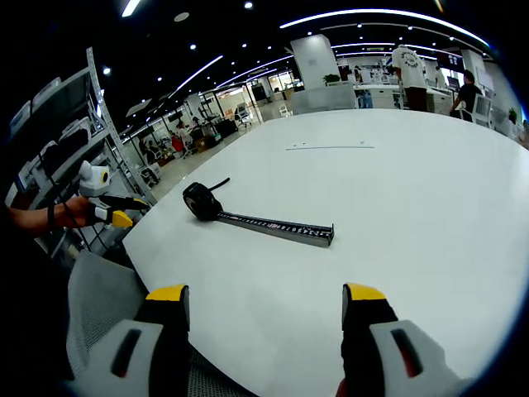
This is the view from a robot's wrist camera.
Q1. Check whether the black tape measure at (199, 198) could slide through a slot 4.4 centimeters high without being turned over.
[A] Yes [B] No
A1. [B]

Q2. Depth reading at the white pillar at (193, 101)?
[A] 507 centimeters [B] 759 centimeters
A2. [A]

